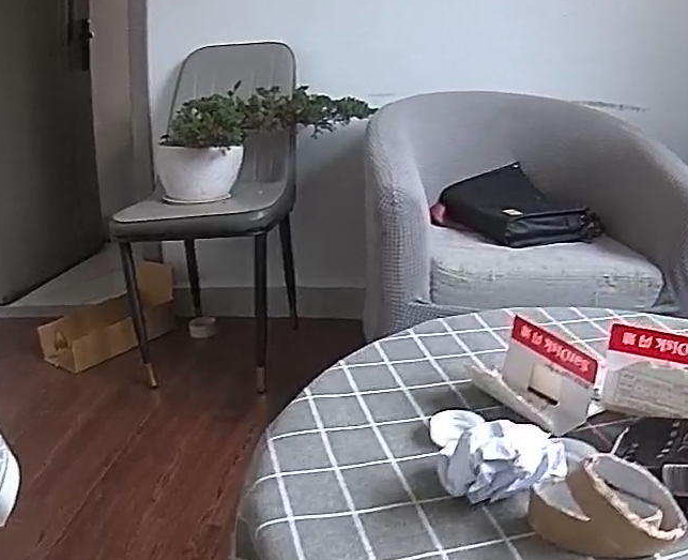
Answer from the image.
<question>does the camera sit more than 0.2 meters from the spot at pixel column 283, row 535
A: Yes
B: No</question>
<answer>A</answer>
<question>Depth-wise, the spot at pixel column 239, row 161 or the spot at pixel column 608, row 301: which comes first?
A: the spot at pixel column 608, row 301
B: the spot at pixel column 239, row 161</question>
<answer>A</answer>
<question>Say the depth of the spot at pixel column 561, row 95.
A: 3.42 meters
B: 0.41 meters
C: 1.69 meters
D: 0.83 meters</question>
<answer>C</answer>
<question>What depth does the camera see the spot at pixel column 125, row 139 at?
A: 2.91 meters
B: 5.11 meters
C: 8.97 meters</question>
<answer>A</answer>
<question>distance from camera to the spot at pixel column 547, row 252?
A: 1.32 meters
B: 2.52 meters</question>
<answer>A</answer>
